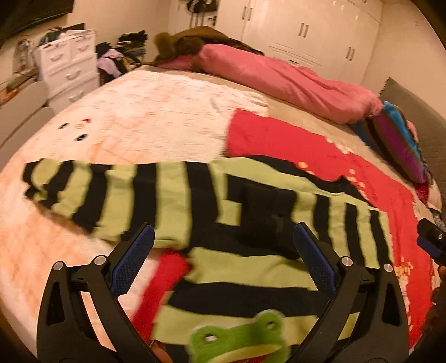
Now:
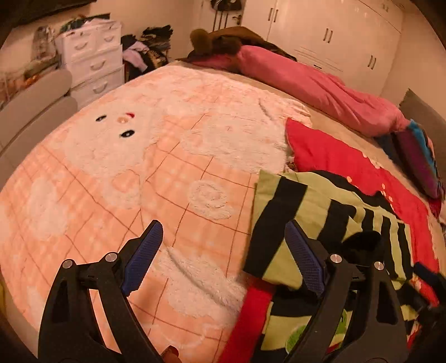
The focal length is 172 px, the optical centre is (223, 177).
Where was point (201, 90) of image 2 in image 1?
[155, 91]
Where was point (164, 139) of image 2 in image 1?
[107, 139]
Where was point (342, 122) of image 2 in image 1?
[308, 111]
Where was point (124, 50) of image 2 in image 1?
[98, 58]
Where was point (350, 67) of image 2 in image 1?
[327, 61]
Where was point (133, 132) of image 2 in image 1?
[85, 135]
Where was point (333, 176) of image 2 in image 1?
[274, 161]
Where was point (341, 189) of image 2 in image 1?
[286, 174]
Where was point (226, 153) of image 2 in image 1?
[158, 146]
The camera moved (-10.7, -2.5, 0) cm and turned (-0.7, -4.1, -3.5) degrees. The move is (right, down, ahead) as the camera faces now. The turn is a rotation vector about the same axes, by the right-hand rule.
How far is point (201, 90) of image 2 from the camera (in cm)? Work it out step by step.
Same point in image 1: (155, 91)
Lens distortion: too large to triangulate
Depth ≈ 52.0 cm
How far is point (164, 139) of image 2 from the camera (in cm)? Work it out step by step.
Same point in image 1: (107, 139)
Lens distortion: too large to triangulate
Depth ≈ 32.4 cm
